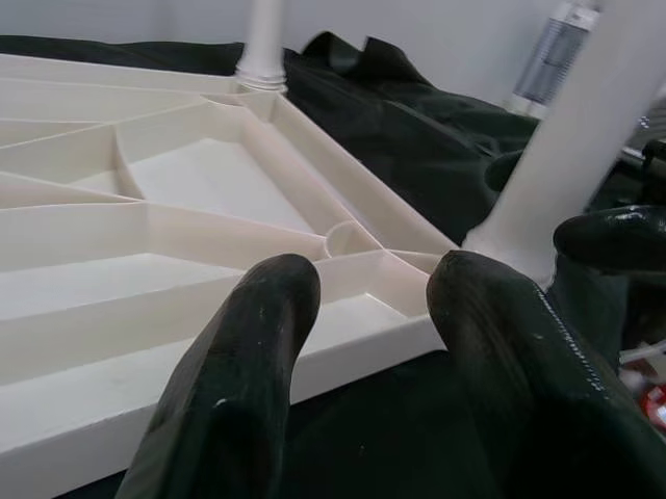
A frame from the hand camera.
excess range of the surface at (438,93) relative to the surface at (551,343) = 60 centimeters
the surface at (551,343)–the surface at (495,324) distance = 1 centimeter
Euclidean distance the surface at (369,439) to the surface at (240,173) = 22 centimeters
